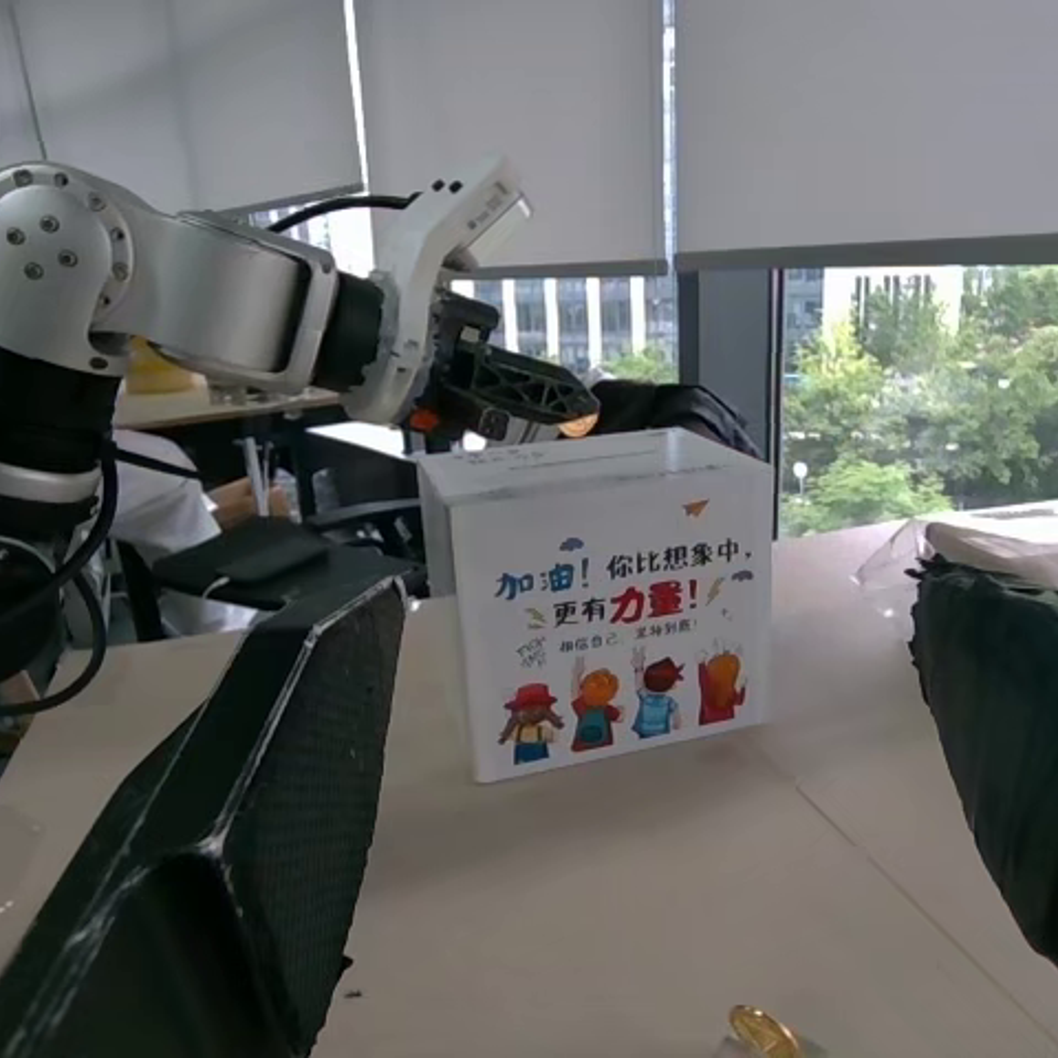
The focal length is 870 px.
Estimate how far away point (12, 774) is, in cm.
38.2
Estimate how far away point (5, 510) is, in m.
0.320
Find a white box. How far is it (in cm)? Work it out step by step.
Location: (602, 560)
Edge pixels: (459, 619), (768, 581)
Size in the image = √((768 − 459)² + (619 − 581)²) = 311 px
Physical size ≈ 14.8 cm
Depth = focal length × physical size ÷ size in the image = 870 × 14.8 ÷ 311 = 41.4 cm
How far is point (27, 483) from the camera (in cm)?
32.1
